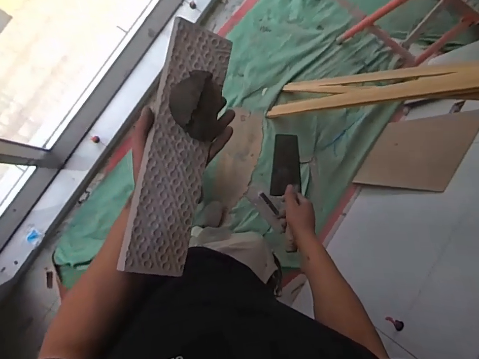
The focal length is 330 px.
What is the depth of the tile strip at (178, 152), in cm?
51.4
